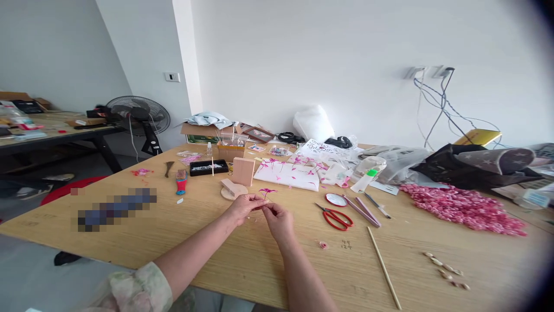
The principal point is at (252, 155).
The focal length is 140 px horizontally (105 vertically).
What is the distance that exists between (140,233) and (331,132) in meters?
1.324

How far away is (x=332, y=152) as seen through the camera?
93.5cm

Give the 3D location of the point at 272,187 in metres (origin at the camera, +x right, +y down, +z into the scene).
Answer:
(0.079, 0.168, 0.539)

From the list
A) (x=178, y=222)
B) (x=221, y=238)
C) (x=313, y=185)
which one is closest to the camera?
(x=221, y=238)

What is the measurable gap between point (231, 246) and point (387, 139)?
1.371 metres

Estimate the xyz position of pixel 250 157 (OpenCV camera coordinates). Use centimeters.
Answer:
(-1.4, 1.5, 81.2)

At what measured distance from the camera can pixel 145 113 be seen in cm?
102.4

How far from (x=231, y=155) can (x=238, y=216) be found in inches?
16.85

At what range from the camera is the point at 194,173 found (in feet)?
1.912

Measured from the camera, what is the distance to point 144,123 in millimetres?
1047

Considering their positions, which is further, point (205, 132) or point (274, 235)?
point (205, 132)

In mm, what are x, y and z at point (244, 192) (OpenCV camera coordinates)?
(-31, 173, 481)

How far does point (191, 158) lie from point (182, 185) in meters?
0.251

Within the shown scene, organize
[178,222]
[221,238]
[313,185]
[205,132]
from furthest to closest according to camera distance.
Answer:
[205,132], [313,185], [178,222], [221,238]

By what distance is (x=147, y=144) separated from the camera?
1.480m

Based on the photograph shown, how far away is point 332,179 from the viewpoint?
603 millimetres

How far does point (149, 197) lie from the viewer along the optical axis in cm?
44.8

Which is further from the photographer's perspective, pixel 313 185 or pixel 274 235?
pixel 313 185

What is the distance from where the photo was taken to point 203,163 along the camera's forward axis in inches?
26.16

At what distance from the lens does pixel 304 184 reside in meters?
0.548

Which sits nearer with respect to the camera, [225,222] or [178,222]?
[225,222]

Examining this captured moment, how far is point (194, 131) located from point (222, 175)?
0.422 m

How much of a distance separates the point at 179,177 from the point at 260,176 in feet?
1.063
